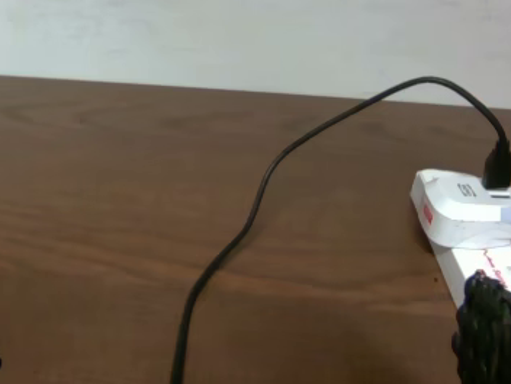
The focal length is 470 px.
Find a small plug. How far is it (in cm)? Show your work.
Pixel: (498, 166)
Edge pixels: (495, 188), (503, 140)
Span in the image = √((503 - 495)² + (188 - 140)²) = 49 px
Actual span ≈ 3.4 cm
Distance from the camera = focal length · actual span / span in the image = 470 · 3.4 / 49 = 32.6 cm
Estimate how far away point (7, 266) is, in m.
0.339
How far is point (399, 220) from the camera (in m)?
0.389
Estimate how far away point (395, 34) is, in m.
0.556
